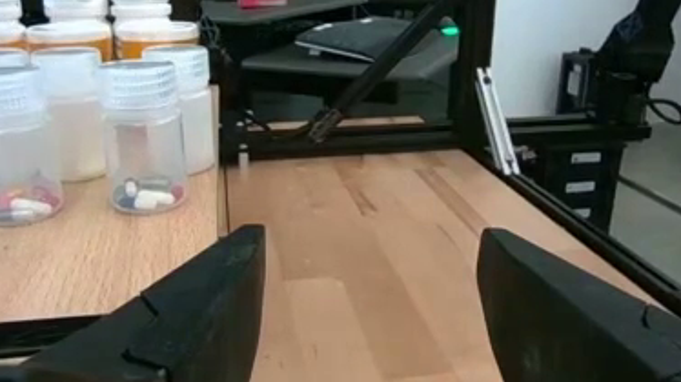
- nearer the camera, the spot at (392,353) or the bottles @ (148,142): the bottles @ (148,142)
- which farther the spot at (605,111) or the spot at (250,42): the spot at (250,42)
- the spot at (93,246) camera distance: 20.7 cm
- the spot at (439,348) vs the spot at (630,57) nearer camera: the spot at (439,348)
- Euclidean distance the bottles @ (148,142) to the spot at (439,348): 24.7 cm
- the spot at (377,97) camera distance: 95.1 cm
